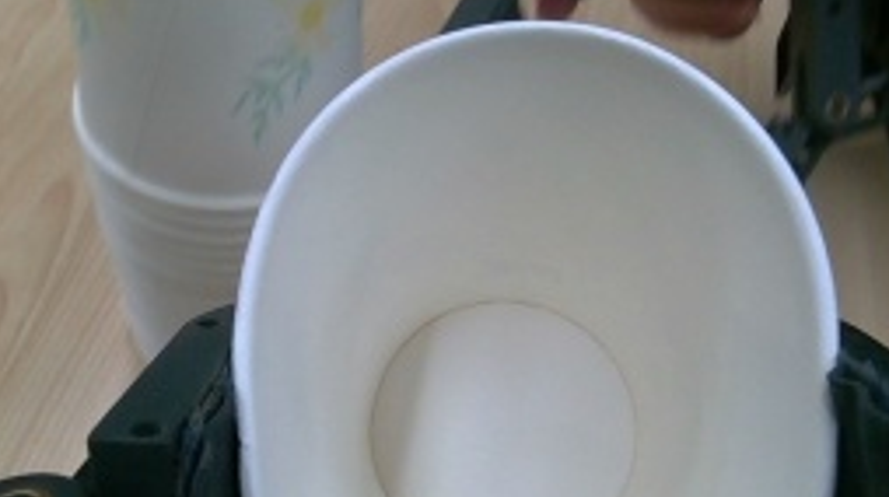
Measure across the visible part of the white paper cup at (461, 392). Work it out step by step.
Real size ≈ 6.7 cm
Endpoints: (239, 392), (824, 392)
Size in the image = 824 − 239 = 585 px
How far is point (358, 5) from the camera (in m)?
0.165
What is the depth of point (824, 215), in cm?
35.3
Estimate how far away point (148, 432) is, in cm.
7.4
